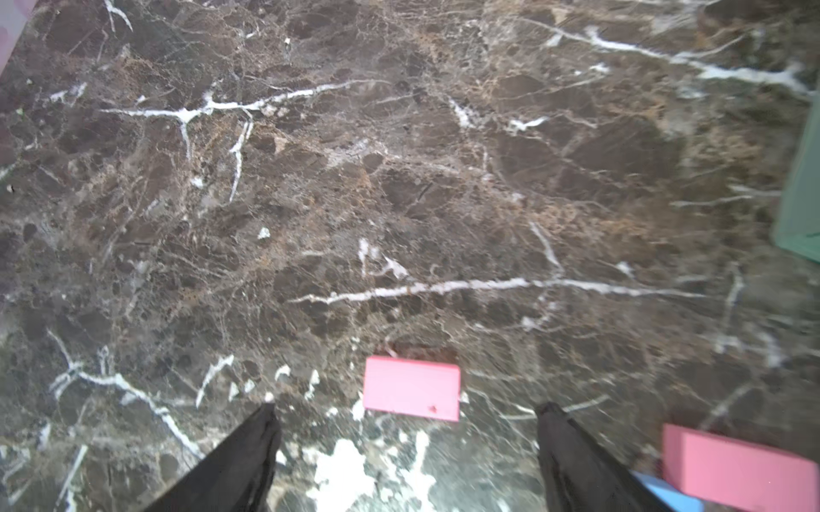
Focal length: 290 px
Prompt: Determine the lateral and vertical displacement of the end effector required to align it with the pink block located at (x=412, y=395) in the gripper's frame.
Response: right: 0.002 m and down: 0.064 m

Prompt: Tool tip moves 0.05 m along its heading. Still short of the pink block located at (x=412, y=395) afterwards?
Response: yes

